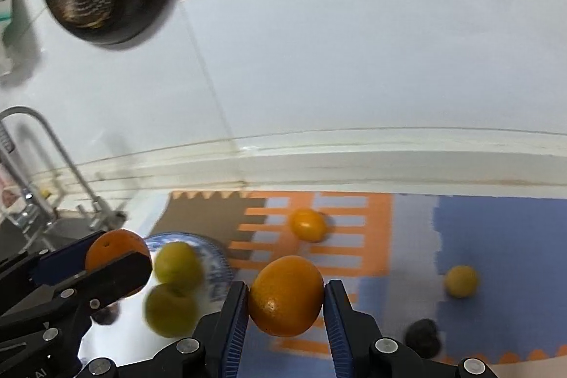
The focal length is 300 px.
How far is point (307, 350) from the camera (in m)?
0.215
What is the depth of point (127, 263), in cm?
13.4
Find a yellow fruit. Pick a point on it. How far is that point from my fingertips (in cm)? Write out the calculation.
Where the fingertips would meet: pixel (288, 291), depth ≈ 12.9 cm
Yellow fruit: pixel (287, 291), depth ≈ 11.2 cm
Forward = object depth − fingertip depth = 11.2 − 12.9 = -1.7 cm
Right of the fingertips ≈ 0.0 cm
Down from the fingertips ≈ -0.5 cm
Straight-line distance = √(forward² + right² + down²) = √((-1.7)² + 0.0² + (-0.5)²) = 1.8 cm
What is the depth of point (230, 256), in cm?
30.8
